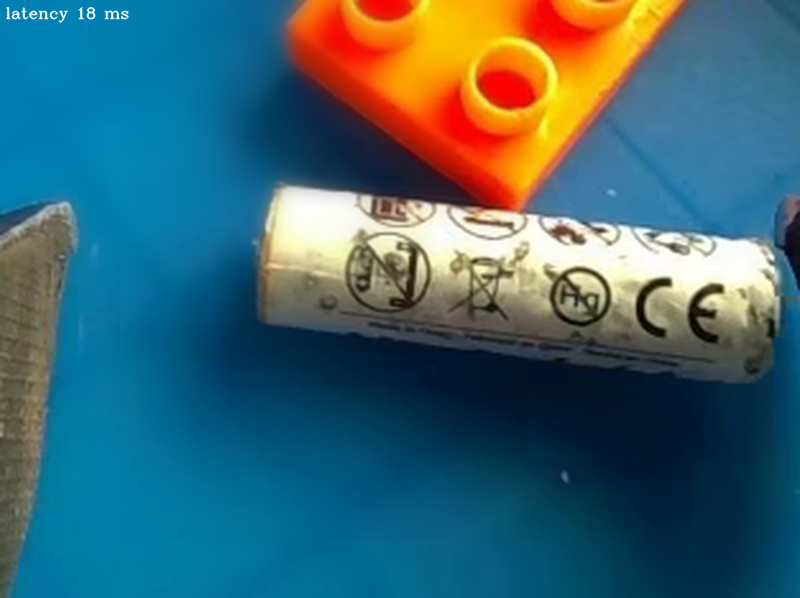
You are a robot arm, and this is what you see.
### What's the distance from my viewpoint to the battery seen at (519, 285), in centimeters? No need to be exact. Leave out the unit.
9

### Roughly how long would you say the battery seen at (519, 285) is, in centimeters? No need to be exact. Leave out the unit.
5

